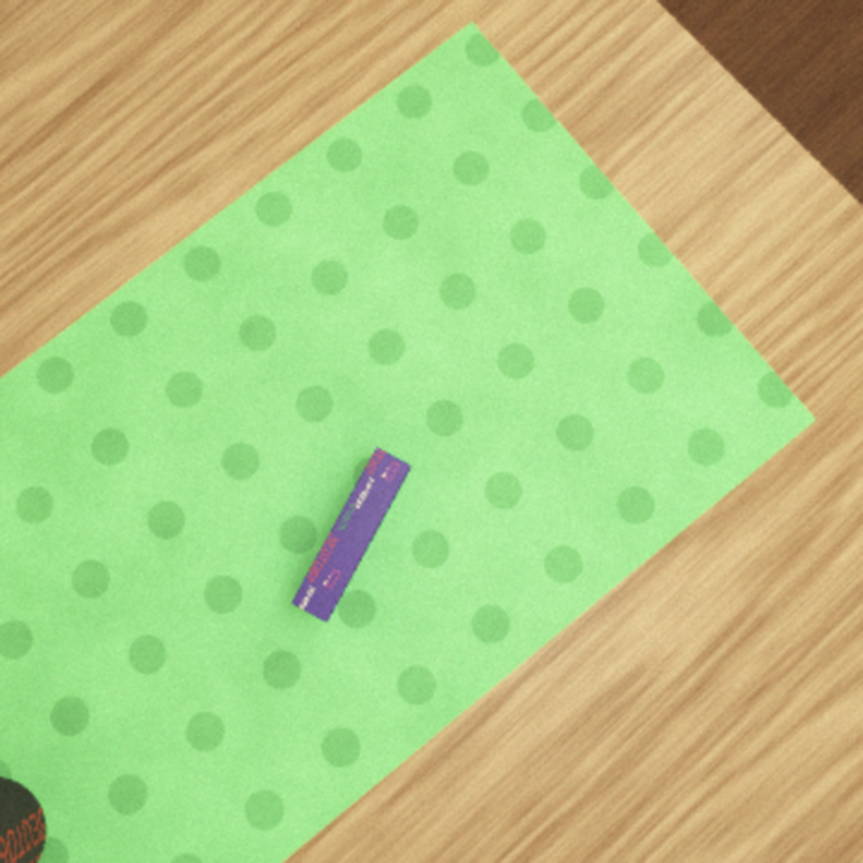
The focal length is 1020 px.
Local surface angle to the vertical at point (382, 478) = 90°
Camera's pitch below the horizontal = 82°
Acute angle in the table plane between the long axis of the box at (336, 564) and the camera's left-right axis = 62°
